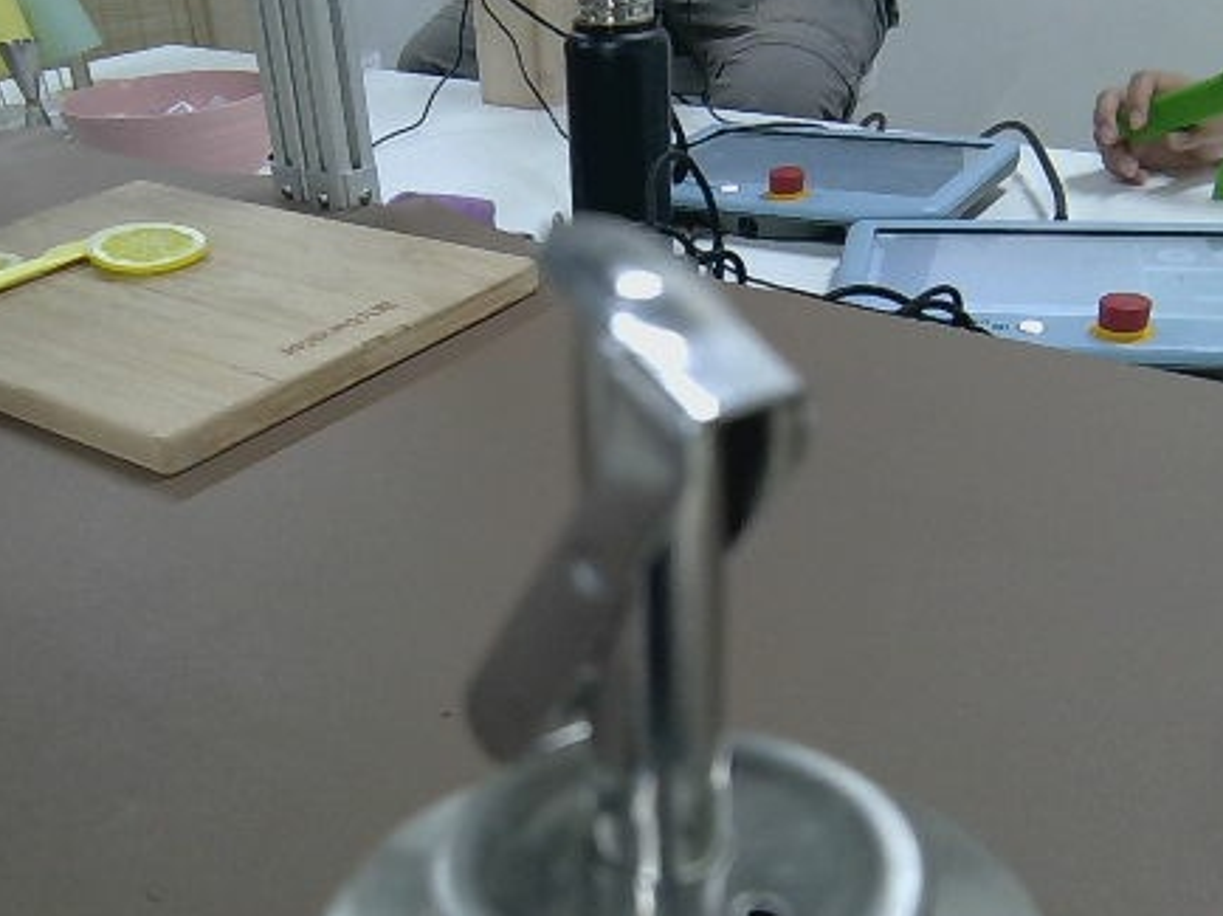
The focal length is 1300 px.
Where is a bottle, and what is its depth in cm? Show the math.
Position in the image: (615, 49)
Edge pixels: (567, 88), (669, 88)
Size in pixels = 669 - 567 = 102 px
True size ~ 6.7 cm
Depth = focal length * true size / size in pixels = 1300 * 6.7 / 102 = 85.4 cm
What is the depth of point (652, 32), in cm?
84.5
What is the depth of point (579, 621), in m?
0.174
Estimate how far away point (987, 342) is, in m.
0.583
